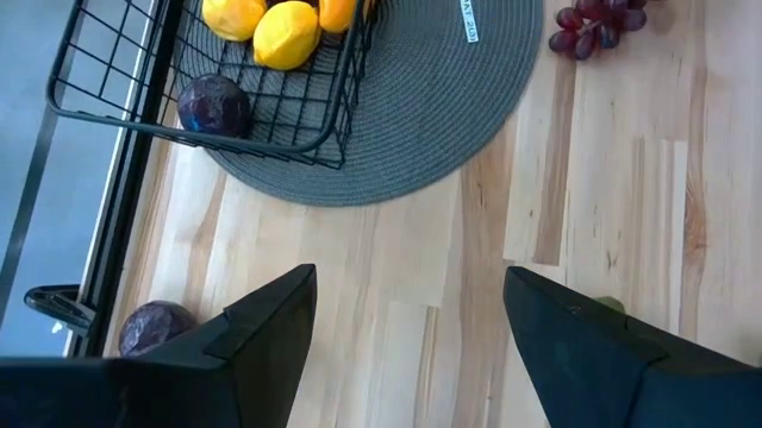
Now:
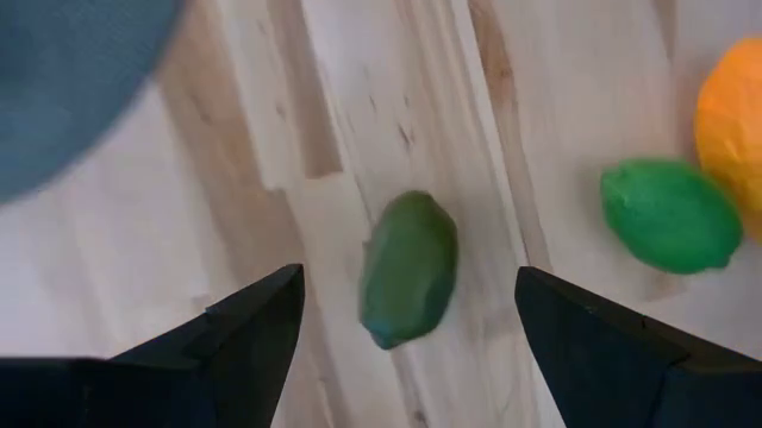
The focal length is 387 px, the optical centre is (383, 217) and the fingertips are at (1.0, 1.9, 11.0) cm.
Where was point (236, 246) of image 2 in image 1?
[469, 287]
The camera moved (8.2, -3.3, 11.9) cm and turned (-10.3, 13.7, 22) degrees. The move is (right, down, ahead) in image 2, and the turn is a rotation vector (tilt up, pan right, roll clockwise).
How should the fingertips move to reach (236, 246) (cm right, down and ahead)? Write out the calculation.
Match in image 1: (469, 287)
Lens distortion: small
Without the rotation = (469, 287) rotated by (10.3, -13.7, -22) degrees = (383, 199)
Parallax in x = 383 − 236 = 147 px
Pixels from centre = 383 − 383 = 0 px
Depth = (focal length × move right − pixels from centre × move ahead) ÷ parallax = (387 × 8.2 − 0 × 11.9) ÷ 147 = (3173.4 − 0) ÷ 147 = 3173.4 ÷ 147 = 21.6 cm
Right of the camera = (x − centre x) × depth ÷ focal length = (236 − 383) × 21.6 ÷ 387 = -8.2 cm
Down from the camera = (y − centre y) × depth ÷ focal length = (246 − 217) × 21.6 ÷ 387 = 1.6 cm
Offset = (right, down, depth) − fingertips = (-8.2, 1.6, 21.6) − (1.0, 1.9, 11.0) = (-9.2, -0.3, 10.6) cm
Would the fingertips close on that exact spot? no
